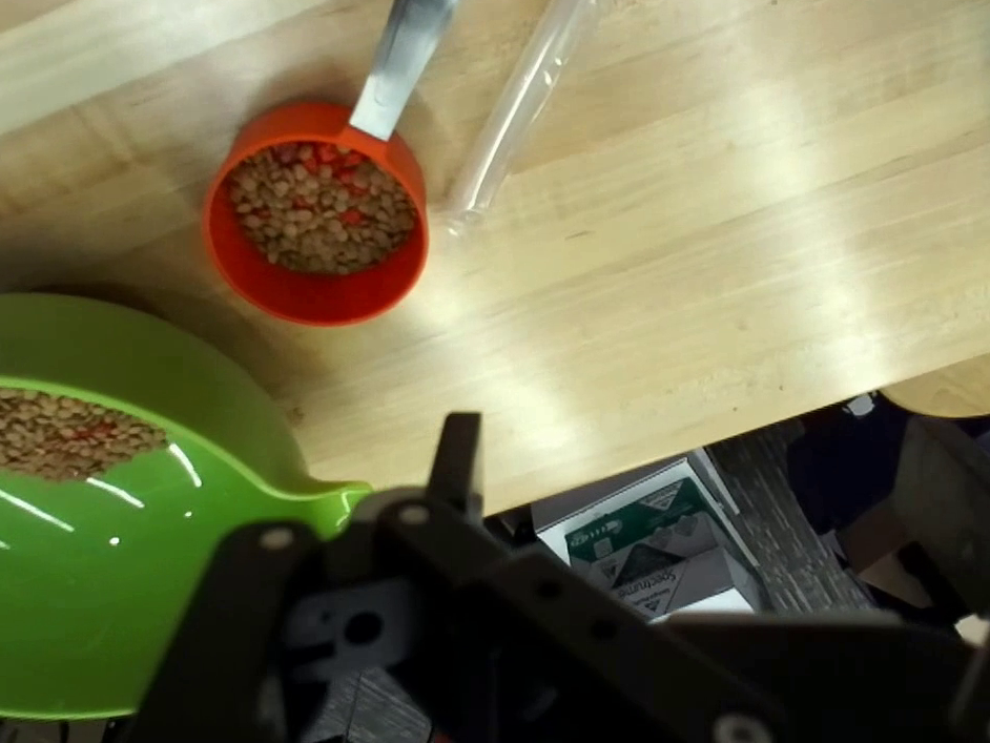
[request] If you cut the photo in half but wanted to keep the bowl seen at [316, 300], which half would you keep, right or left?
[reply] left
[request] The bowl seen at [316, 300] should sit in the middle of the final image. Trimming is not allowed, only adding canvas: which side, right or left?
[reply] left
